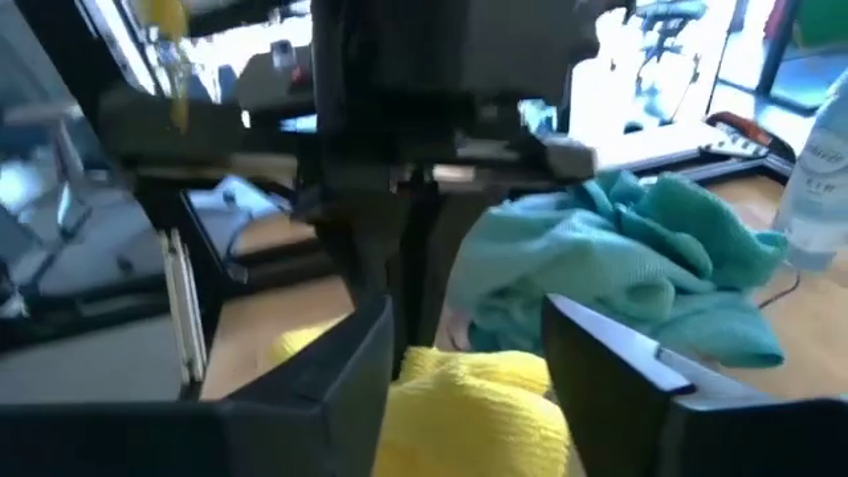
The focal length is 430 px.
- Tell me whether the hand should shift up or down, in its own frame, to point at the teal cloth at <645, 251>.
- Move the gripper down.
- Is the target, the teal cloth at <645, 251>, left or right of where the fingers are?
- The teal cloth at <645, 251>? right.
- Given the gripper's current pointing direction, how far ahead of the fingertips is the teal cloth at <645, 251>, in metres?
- I'd say 0.170 metres.
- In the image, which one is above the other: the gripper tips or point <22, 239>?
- In the image, point <22, 239> is above the gripper tips.
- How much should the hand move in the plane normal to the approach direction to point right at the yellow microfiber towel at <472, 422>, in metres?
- It's 0.003 metres right and 0.046 metres down.
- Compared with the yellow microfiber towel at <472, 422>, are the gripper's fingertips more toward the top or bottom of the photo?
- The gripper's fingertips are closer to the top edge than the yellow microfiber towel at <472, 422>.
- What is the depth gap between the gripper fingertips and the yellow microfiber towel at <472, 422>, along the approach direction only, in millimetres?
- Approximately 11 millimetres.
